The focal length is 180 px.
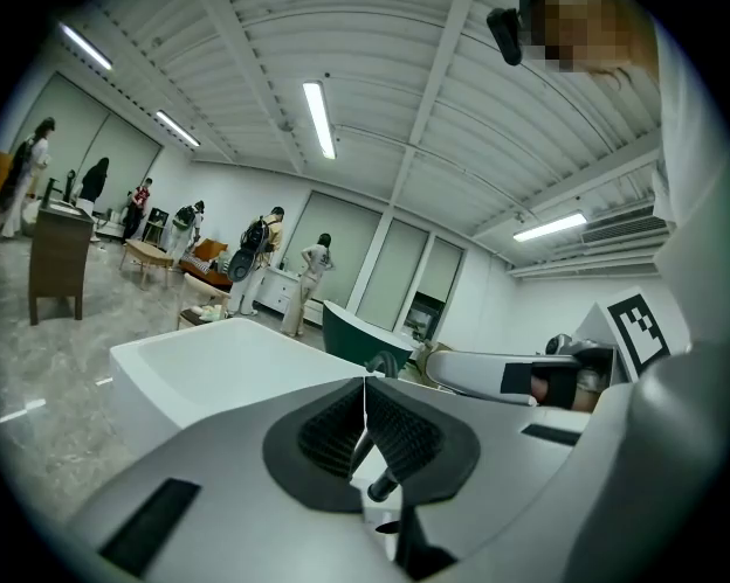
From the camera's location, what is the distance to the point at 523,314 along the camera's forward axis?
110.79 inches

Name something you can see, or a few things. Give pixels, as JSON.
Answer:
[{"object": "black rod", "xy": [384, 485]}]

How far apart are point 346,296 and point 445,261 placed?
206.7cm

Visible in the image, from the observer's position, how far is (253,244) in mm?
2101

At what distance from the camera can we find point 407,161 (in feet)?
6.390

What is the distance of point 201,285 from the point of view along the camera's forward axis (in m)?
0.757

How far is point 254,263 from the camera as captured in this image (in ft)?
7.253

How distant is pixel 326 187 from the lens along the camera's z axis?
3.230 m

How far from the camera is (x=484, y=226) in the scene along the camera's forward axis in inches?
102.73

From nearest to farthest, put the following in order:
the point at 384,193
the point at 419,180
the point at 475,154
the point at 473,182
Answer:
the point at 475,154 → the point at 473,182 → the point at 419,180 → the point at 384,193

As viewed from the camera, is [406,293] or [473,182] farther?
[406,293]

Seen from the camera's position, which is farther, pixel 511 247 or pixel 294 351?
pixel 511 247

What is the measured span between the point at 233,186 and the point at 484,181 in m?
4.776

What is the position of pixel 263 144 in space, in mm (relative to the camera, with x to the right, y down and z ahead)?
(-1898, -2779, 2453)

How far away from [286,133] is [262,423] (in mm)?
3289

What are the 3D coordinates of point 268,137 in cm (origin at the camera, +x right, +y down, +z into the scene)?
(-167.5, -269.4, 223.8)

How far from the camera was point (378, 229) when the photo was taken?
127.21 inches

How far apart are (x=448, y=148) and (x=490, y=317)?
315.3 centimetres
